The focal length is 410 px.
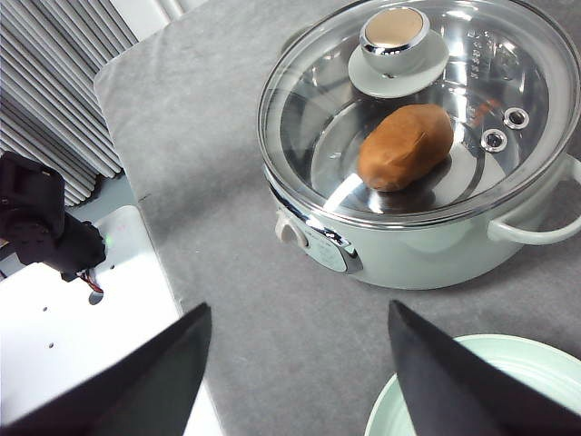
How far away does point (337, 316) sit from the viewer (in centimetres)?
39.0

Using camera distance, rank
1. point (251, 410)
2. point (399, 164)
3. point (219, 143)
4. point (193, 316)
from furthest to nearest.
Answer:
point (219, 143) > point (251, 410) > point (399, 164) > point (193, 316)

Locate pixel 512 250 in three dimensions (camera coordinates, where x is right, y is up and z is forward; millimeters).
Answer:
(168, -26, 325)

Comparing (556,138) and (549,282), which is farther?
(549,282)

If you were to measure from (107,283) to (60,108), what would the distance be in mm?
1134

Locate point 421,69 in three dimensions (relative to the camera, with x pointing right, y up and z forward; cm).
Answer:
(8.4, 10.1, 28.2)

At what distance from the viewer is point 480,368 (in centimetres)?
8.6

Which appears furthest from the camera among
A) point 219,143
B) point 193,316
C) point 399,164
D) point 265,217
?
point 219,143

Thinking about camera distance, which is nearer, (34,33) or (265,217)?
(265,217)

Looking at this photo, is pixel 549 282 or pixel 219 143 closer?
pixel 549 282

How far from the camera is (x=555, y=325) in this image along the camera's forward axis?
0.34 meters

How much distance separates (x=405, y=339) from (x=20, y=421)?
0.272 ft

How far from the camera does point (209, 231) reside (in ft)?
1.57

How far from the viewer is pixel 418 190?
387 mm

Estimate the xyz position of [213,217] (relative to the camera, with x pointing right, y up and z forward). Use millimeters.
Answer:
(-101, -1, 488)

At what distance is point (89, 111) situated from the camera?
143.1 centimetres

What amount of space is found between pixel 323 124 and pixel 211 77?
0.27m

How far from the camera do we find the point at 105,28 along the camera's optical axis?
4.292 ft

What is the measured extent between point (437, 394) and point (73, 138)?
1.62 metres

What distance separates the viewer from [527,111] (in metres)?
0.33

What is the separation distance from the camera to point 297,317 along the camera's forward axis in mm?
400

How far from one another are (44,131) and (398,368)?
156.9cm

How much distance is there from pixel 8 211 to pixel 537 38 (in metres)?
0.48
